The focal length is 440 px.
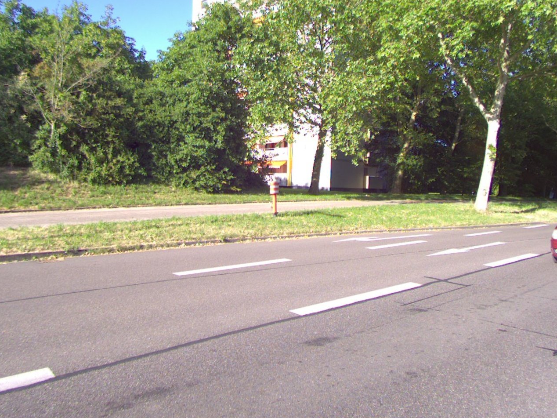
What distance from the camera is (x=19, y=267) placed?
25.4ft

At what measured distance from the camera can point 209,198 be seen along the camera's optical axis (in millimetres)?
20538

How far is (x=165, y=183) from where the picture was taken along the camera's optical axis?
21176 mm

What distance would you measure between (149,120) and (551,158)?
152ft

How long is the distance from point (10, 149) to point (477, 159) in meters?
40.3

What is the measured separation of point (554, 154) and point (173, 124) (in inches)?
1859

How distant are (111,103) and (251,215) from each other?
899cm

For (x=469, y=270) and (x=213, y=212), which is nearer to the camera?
(x=469, y=270)

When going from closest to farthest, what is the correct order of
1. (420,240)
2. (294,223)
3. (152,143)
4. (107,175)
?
1. (420,240)
2. (294,223)
3. (107,175)
4. (152,143)

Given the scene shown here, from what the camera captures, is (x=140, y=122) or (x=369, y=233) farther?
(x=140, y=122)

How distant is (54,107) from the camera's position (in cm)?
1810

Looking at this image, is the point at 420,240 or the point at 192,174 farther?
the point at 192,174

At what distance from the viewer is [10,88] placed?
18.8 meters

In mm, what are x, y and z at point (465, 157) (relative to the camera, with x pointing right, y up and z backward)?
(17639, 4757, -43190)

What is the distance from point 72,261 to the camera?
842 centimetres

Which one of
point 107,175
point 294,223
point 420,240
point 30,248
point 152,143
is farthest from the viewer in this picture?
point 152,143

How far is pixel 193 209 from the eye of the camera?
17.0m

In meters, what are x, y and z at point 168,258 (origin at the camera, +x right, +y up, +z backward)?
(-2.35, -1.01, -9.15)

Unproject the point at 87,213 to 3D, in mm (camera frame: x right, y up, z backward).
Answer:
(-6598, -151, -14511)

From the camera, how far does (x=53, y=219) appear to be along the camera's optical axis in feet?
41.7

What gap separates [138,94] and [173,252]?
46.7 ft

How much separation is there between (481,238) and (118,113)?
54.5 ft

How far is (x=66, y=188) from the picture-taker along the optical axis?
17487 millimetres
